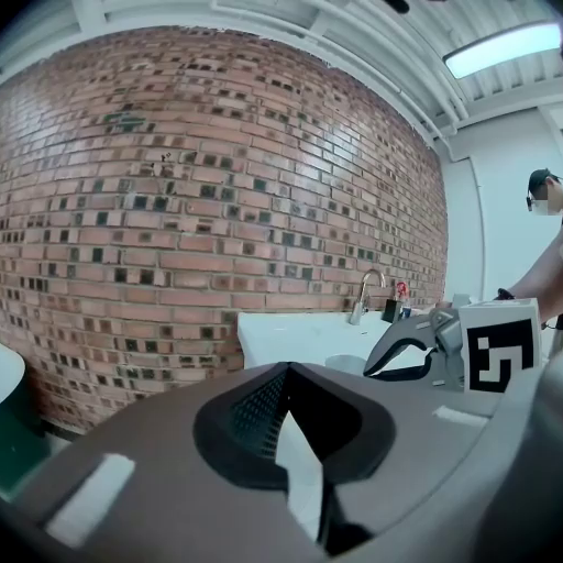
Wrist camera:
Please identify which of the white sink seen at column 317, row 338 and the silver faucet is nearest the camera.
white sink
